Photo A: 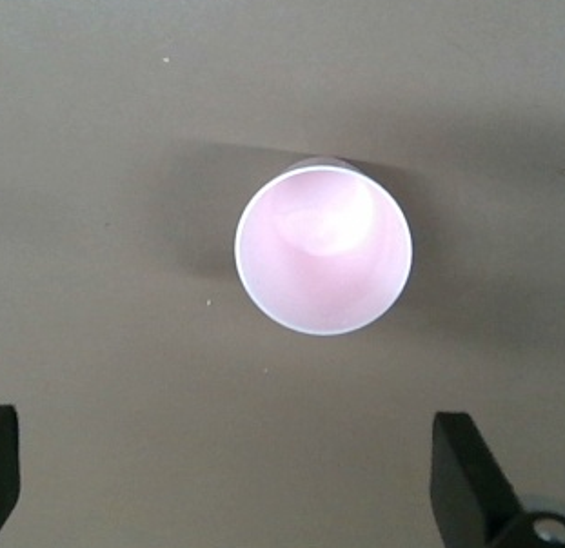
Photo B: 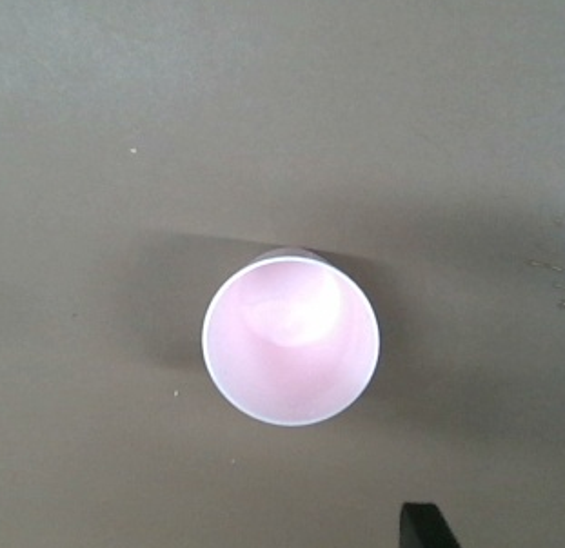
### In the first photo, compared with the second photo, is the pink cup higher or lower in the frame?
Higher.

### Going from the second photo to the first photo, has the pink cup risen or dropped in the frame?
Risen.

